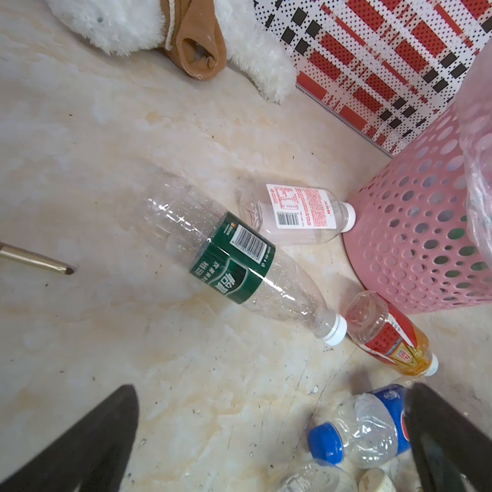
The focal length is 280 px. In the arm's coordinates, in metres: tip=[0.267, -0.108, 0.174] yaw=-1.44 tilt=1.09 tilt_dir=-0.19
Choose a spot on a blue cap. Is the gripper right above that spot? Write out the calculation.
Blue cap: at (325, 445)
Spot straight below the gripper: (161, 409)
Gap right in the image ≈ 0.139 m
Gap up in the image ≈ -0.025 m
Image right, in the arm's axes = (cos(yaw), sin(yaw)) = (cos(-1.44), sin(-1.44)) = (0.130, -0.991)
Image up, in the arm's axes = (-sin(yaw), cos(yaw)) = (0.991, 0.130)
Move = gap right × image right + gap up × image up = 0.139 × (0.130, -0.991) + (-0.025) × (0.991, 0.130) = (-0.007, -0.141) m
Target = tip + move = (0.267, -0.108) + (-0.007, -0.141) = (0.260, -0.249) m
Distance to move = √((-0.007)² + (-0.141)²) = 0.141 m
Lined up (within 0.02 m)? 0.141 ≥ 0.02, so no
